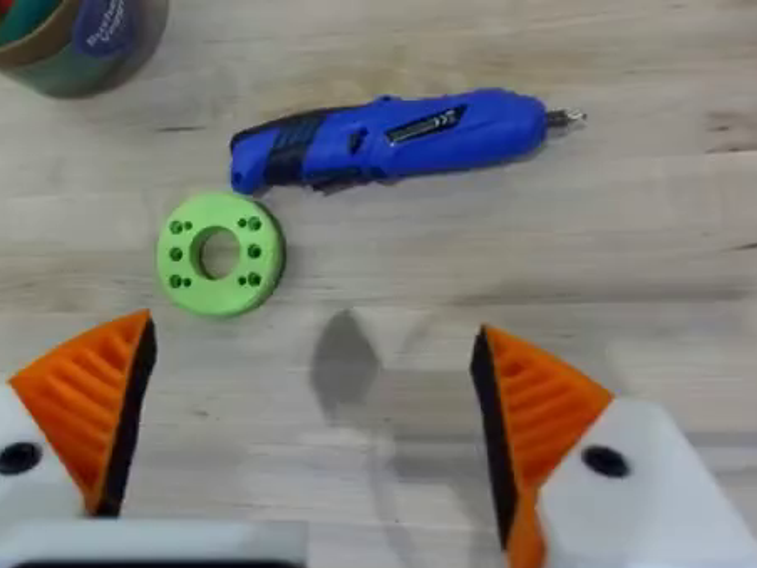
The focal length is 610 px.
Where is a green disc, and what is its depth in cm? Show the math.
Pixel: (213, 211)
Edges: (158, 254), (282, 254)
Span in pixels = 282 − 158 = 124 px
Actual span ≈ 8.9 cm
Distance from the camera = focal length × actual span ÷ span in pixels = 610 × 8.9 ÷ 124 = 43.8 cm
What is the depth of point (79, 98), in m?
0.48
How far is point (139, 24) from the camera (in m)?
0.46
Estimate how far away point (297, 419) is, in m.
0.42
